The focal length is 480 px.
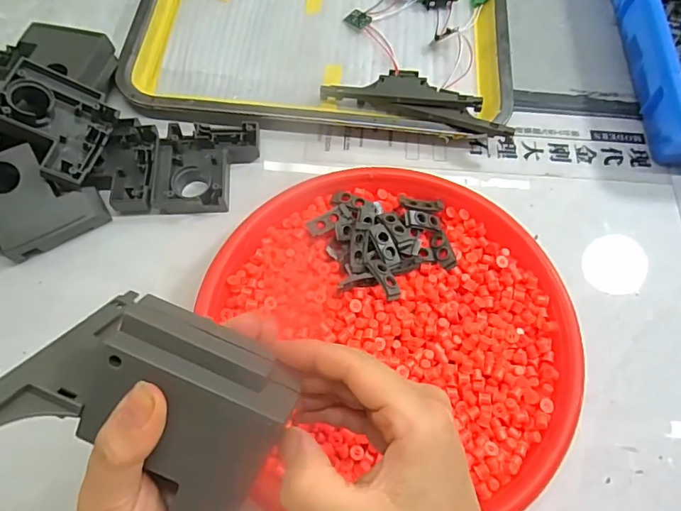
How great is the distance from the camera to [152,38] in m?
0.459

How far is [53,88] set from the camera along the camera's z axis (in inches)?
14.55

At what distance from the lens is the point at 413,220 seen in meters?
0.367

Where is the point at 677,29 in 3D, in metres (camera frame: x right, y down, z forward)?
(0.341, -0.228, 0.490)

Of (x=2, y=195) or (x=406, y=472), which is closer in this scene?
(x=406, y=472)

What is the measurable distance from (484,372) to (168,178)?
284 mm

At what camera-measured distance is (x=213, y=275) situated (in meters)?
0.338

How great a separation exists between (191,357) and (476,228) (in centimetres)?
25.4

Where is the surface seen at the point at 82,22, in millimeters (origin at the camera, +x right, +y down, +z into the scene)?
(-256, -231, 481)

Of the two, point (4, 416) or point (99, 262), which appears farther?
point (99, 262)

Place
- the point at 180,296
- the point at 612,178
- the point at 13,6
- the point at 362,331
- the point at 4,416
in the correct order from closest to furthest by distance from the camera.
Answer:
1. the point at 4,416
2. the point at 362,331
3. the point at 180,296
4. the point at 612,178
5. the point at 13,6

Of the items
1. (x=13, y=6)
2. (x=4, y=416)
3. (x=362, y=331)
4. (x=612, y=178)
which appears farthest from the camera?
(x=13, y=6)

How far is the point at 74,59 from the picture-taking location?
15.90 inches

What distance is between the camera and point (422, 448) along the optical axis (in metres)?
0.179

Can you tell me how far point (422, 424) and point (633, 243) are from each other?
305 millimetres

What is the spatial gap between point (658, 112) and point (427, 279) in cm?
25.8

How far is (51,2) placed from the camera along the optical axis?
0.492m

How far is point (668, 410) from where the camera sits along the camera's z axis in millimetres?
339

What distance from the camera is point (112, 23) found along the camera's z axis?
0.478 m

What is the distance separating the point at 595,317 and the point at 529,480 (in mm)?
140

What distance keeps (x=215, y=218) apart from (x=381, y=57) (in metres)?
0.224

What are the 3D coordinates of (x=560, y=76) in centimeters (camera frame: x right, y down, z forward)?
(21.3, -17.3, 46.9)

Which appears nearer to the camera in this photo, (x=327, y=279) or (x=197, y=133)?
(x=327, y=279)
